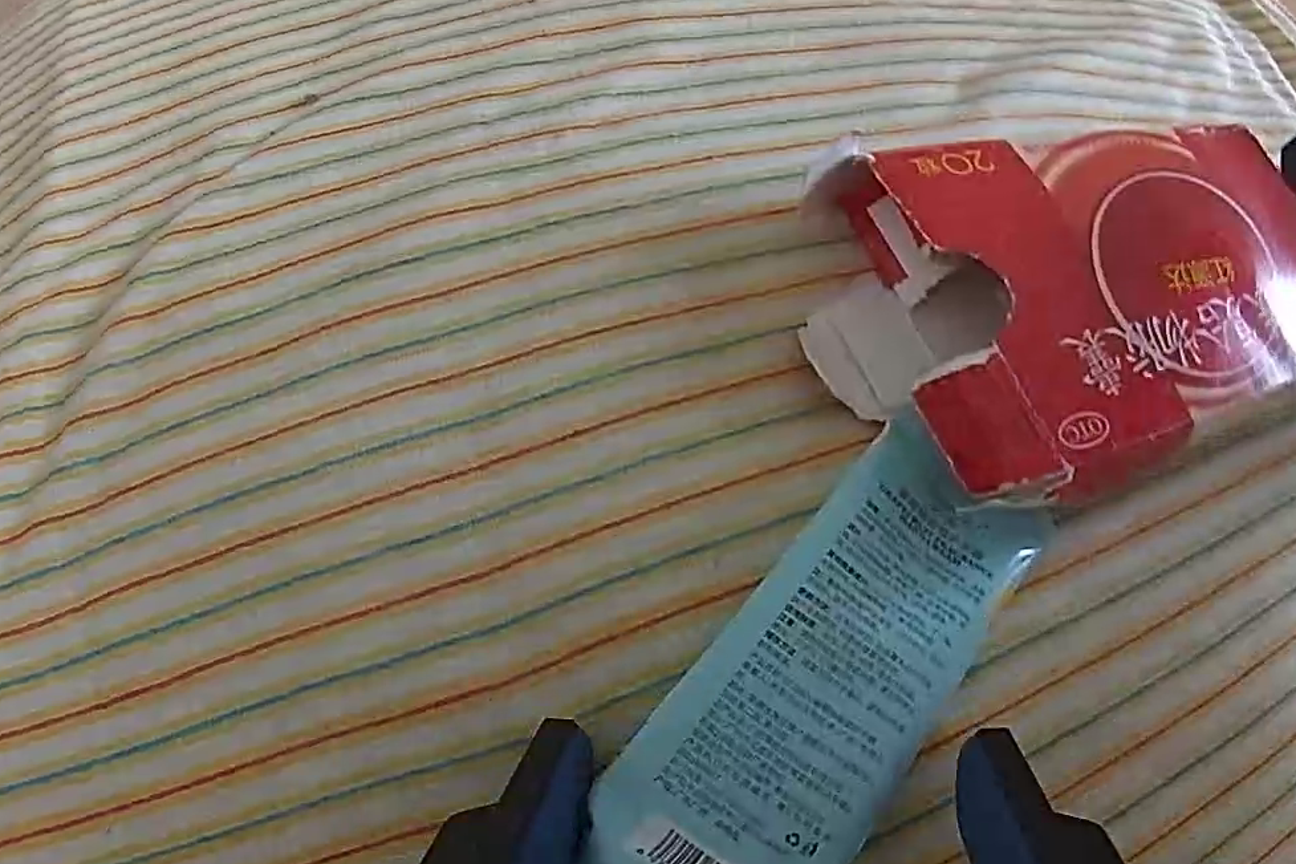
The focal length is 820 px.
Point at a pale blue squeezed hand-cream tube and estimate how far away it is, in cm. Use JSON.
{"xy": [768, 761], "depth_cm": 11.2}
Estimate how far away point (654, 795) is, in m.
0.11
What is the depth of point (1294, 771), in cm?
14.5
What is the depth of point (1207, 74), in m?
0.23
